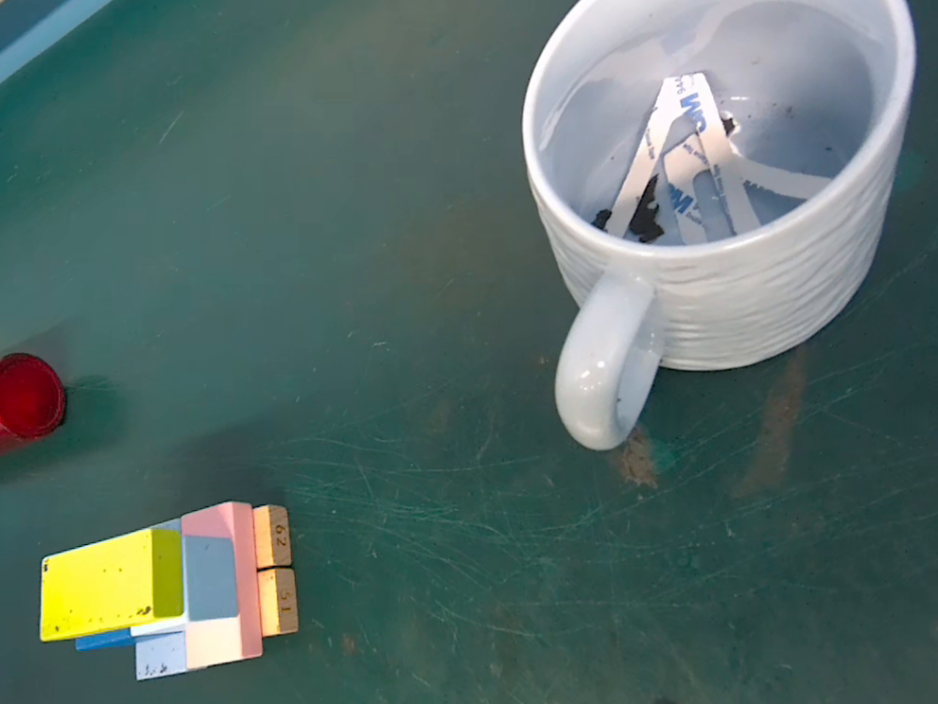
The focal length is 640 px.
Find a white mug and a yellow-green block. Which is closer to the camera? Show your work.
White mug: at (765, 4), depth ≈ 18.7 cm
Yellow-green block: at (110, 583), depth ≈ 23.4 cm
Depths: 18.7 < 23.4
Closer to the camera: white mug
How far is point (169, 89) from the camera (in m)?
0.412
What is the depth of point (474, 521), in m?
0.253
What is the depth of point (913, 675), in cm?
18.3
